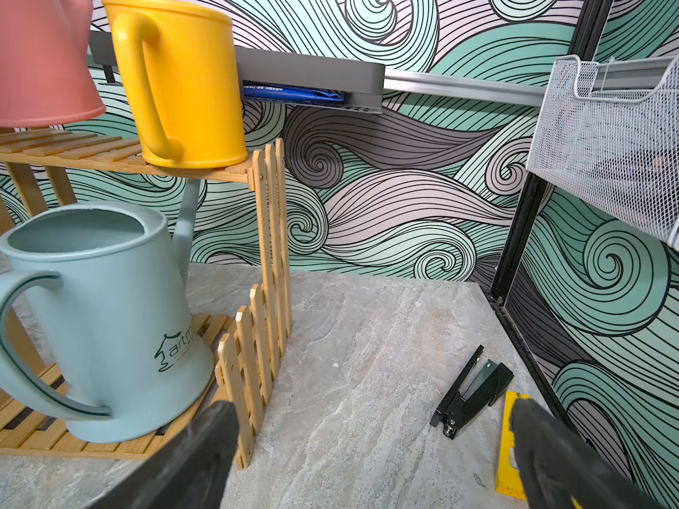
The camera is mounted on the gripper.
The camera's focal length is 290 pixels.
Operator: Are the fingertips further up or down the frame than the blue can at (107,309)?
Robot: In the frame, the fingertips appear further down.
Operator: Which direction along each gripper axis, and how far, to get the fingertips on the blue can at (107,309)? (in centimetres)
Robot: In the gripper's own frame, the offset from the fingertips to the blue can at (107,309) is 23.0 cm left, 6.6 cm down and 13.8 cm forward.
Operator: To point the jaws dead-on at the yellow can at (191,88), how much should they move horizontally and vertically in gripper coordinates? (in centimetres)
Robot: To line the gripper up with the yellow can at (191,88) in its own frame, it should move 15.1 cm left and 9.5 cm up.
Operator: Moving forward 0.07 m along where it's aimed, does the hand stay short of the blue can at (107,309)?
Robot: Yes
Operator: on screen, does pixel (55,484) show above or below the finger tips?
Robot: In the photo, pixel (55,484) is below the finger tips.
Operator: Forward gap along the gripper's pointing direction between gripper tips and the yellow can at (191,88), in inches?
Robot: In the gripper's forward direction, the gap from the tips to the yellow can at (191,88) measures 8.2 in.
